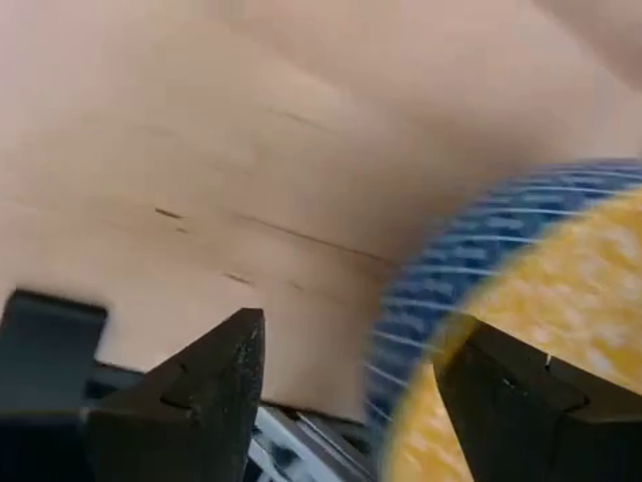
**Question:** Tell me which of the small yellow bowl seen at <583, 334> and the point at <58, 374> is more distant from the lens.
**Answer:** The small yellow bowl seen at <583, 334>

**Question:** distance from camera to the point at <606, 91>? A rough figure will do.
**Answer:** Approx. 13 cm

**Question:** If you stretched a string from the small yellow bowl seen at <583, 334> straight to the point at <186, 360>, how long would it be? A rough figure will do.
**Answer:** Approx. 13 cm

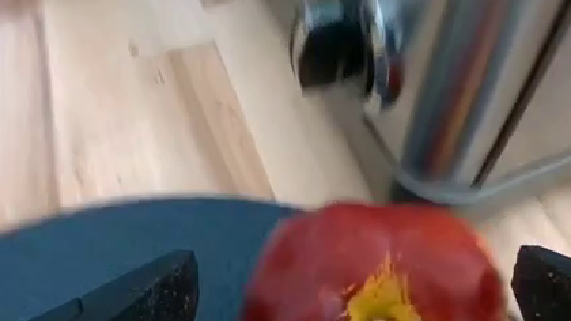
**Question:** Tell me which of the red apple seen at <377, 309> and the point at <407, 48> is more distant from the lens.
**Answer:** The point at <407, 48>

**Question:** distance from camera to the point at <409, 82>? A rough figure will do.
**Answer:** Approx. 14 cm

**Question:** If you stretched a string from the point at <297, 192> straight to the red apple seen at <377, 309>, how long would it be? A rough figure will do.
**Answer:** Approx. 12 cm

